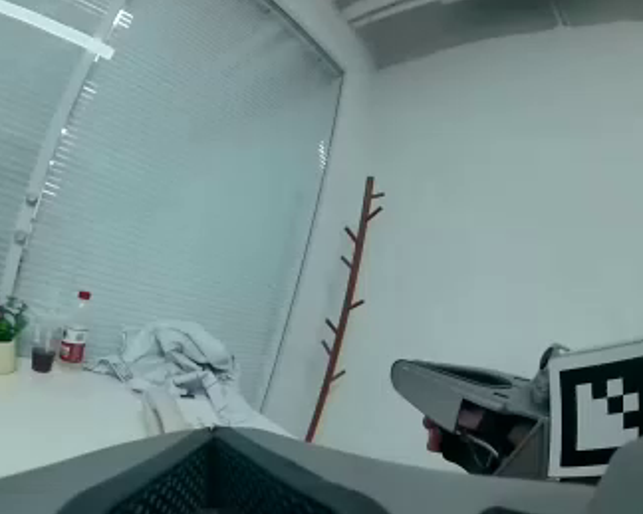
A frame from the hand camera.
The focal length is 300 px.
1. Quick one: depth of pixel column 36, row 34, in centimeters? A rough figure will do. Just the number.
47
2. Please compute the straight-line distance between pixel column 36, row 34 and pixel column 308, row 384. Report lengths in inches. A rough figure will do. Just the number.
71
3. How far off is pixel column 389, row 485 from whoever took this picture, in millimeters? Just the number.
68
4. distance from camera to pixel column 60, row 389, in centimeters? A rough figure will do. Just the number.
46
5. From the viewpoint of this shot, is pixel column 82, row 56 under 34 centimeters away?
nope
